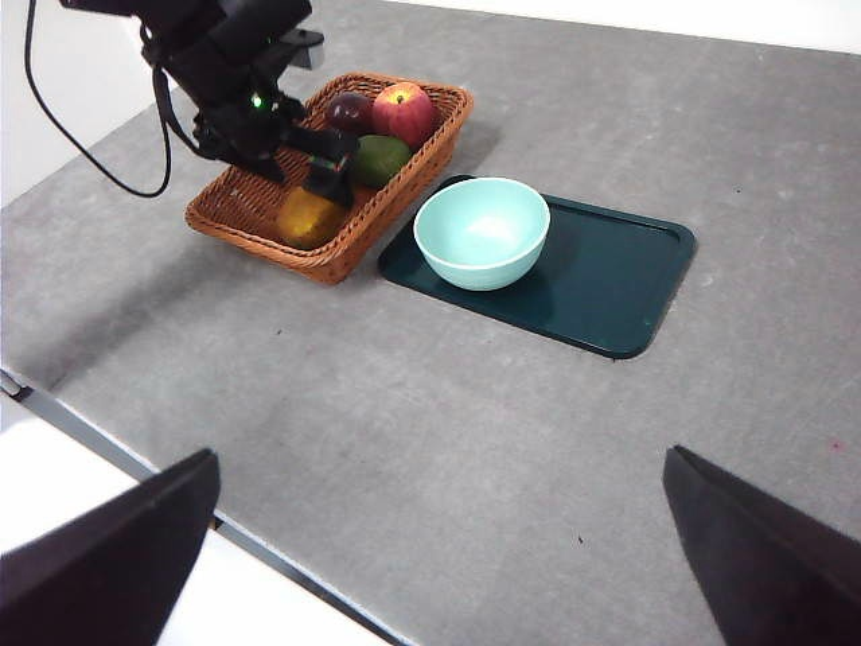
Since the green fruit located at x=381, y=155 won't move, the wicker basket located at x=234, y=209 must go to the right in the image to meet it.
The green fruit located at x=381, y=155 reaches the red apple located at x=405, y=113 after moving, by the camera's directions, 0.02 meters right, 0.05 meters up and 0.02 meters forward.
